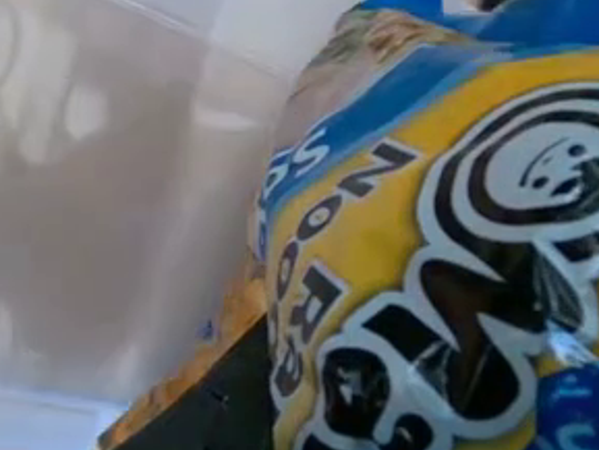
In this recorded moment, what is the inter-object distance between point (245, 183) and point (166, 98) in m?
0.036

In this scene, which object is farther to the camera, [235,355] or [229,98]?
[229,98]

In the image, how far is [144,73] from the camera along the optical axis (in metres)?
0.199

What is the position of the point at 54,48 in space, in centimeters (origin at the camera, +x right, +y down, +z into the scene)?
(-6.8, -4.9, 18.7)

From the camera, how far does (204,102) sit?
20.8cm

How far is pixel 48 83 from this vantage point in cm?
18.6

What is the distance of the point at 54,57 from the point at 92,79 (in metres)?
0.012

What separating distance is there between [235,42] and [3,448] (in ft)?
0.451

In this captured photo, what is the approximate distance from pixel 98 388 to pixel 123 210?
0.174 feet

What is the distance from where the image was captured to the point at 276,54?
0.218 meters

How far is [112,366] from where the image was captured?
198 mm

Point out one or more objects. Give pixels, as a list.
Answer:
- blue packet [546,280]

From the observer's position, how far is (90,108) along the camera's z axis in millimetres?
192

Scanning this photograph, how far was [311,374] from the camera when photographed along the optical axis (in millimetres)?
67

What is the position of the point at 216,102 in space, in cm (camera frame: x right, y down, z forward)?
(-2.6, -3.8, 21.0)

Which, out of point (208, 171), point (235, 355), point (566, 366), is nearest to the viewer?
point (566, 366)

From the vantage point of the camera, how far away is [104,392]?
19.8cm

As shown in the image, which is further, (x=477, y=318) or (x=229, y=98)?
(x=229, y=98)
